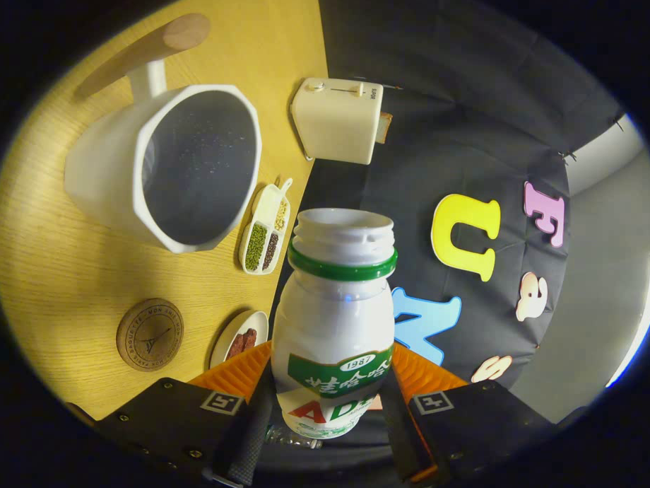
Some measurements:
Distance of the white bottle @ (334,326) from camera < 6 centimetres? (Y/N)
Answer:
N
